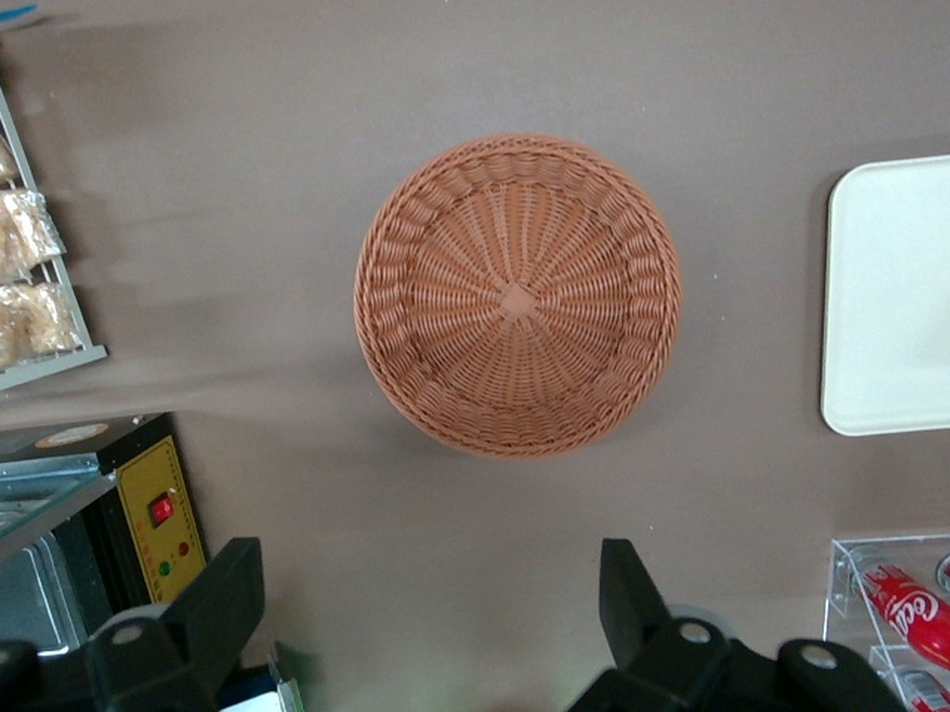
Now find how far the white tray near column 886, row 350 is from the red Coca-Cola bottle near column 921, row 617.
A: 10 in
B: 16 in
A
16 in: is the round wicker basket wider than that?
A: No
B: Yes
A
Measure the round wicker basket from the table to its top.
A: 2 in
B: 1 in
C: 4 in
A
